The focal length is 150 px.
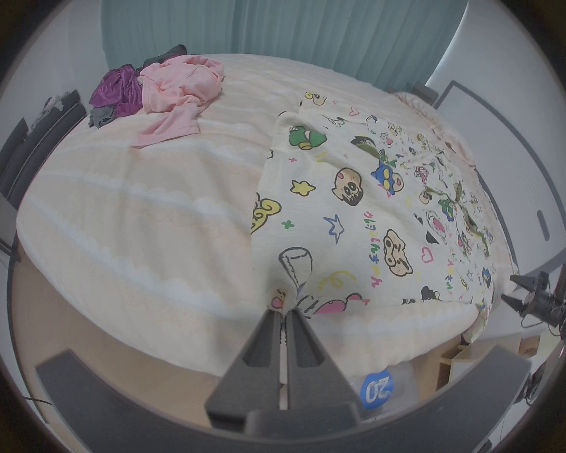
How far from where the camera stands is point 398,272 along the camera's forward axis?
119 mm

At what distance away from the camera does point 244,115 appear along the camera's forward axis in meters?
0.219

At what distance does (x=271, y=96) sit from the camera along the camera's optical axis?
0.270 metres

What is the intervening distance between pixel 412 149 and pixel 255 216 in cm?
40.2

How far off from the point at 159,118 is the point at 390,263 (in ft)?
1.146

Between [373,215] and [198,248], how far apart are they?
16.3 centimetres

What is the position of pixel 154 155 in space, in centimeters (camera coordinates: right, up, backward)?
(-16.6, 9.3, -15.2)

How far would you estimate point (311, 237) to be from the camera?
11.3 cm

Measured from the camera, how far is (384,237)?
13.0 cm

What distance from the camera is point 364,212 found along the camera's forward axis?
0.457 ft

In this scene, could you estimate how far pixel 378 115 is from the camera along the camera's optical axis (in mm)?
354

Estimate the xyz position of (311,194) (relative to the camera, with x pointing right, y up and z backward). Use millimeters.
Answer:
(25, 28, -132)

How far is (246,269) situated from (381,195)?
0.154 meters

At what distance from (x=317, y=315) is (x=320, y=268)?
0.121ft

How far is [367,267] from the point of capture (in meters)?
0.115

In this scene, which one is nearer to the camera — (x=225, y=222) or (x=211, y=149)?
(x=225, y=222)

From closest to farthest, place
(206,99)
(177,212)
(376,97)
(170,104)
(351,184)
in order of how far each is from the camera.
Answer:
(177,212) < (351,184) < (170,104) < (206,99) < (376,97)

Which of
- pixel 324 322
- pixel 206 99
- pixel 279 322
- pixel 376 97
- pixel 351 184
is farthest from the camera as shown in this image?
pixel 376 97

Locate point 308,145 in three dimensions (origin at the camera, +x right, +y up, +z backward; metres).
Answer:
(0.026, 0.083, -0.145)

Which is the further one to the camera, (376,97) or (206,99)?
(376,97)

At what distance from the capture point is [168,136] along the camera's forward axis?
0.166 meters

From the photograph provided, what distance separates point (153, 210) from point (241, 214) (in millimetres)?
89

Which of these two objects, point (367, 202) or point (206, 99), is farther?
point (206, 99)
